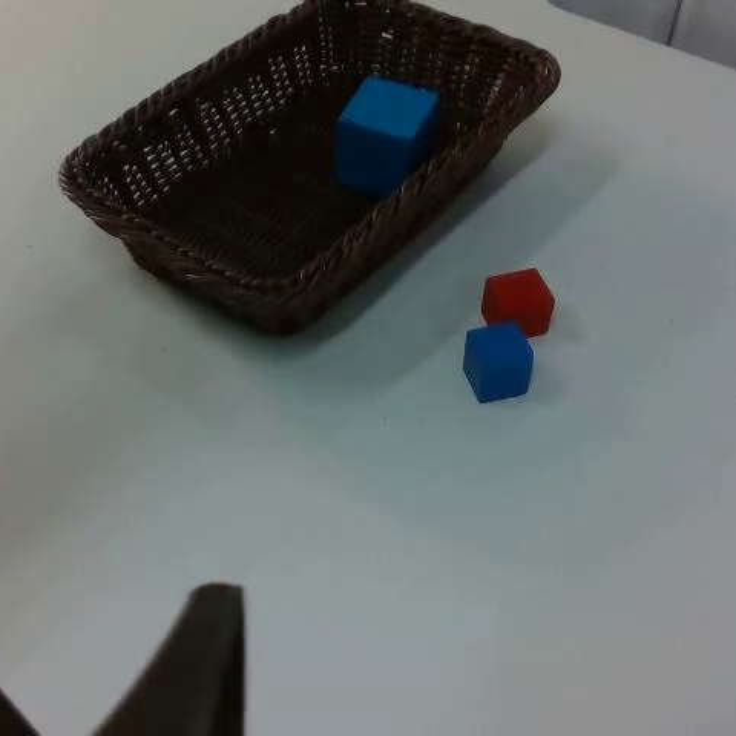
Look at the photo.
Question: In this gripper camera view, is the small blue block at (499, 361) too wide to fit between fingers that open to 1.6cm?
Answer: Yes.

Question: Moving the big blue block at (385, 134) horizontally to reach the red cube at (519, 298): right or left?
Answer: right

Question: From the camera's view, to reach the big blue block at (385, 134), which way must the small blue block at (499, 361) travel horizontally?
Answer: left

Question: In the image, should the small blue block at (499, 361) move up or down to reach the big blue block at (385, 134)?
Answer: up

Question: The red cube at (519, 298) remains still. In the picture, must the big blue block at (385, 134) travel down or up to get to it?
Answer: down

